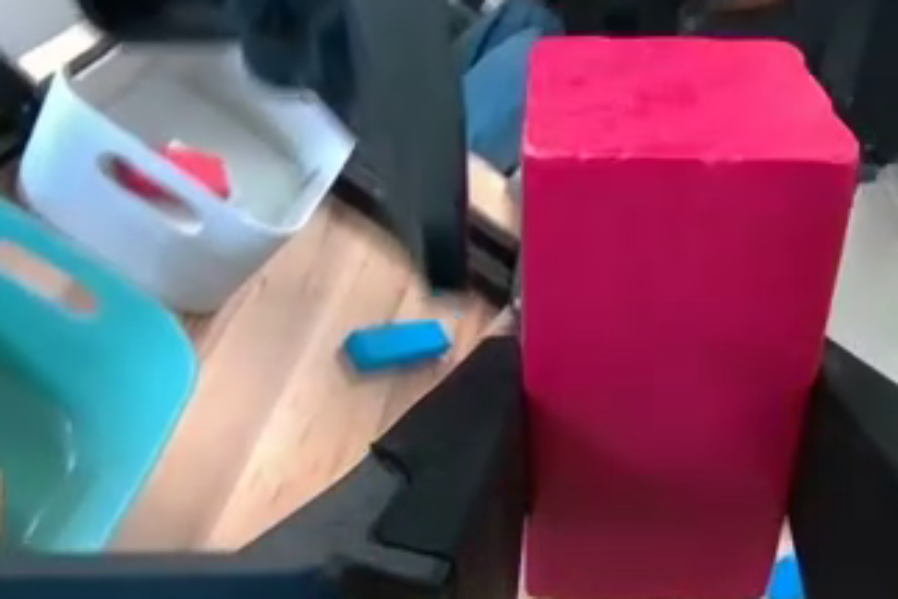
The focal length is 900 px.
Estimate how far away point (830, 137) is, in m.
0.080
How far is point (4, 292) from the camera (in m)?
0.366
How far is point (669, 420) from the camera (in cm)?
9.1
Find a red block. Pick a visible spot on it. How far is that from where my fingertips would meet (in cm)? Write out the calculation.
Where the fingertips would meet: at (654, 385), depth ≈ 11.0 cm
Red block: at (669, 320), depth ≈ 8.5 cm
Ahead = object depth − fingertip depth = 8.5 − 11.0 = -2.5 cm
Right of the fingertips ≈ -0.1 cm
Down from the fingertips ≈ -1.0 cm
Straight-line distance = √(ahead² + right² + down²) = √((-2.5)² + (-0.1)² + (-1.0)²) = 2.7 cm
